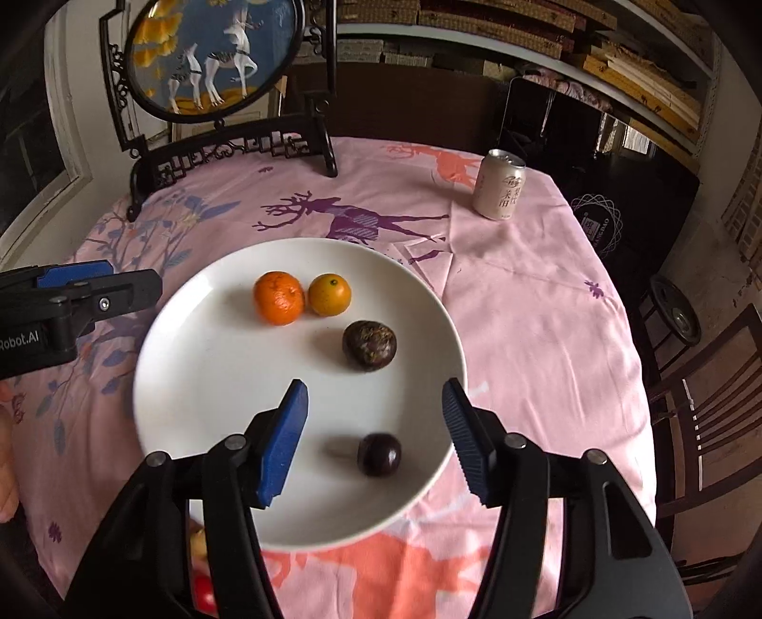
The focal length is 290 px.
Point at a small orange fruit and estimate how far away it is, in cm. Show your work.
Location: (279, 295)
Endpoints: (266, 273), (291, 322)
Size in pixels = √((291 − 266)² + (322 − 273)²) = 55 px
Real size ≈ 4.5 cm
Depth = focal length × real size ÷ size in pixels = 290 × 4.5 ÷ 55 = 23.7 cm
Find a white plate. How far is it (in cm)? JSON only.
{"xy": [213, 366], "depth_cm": 21.2}
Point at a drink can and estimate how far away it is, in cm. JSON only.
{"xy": [501, 177], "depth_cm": 32.2}
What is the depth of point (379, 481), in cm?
16.4
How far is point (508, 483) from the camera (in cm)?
6.2
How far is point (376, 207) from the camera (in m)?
0.367
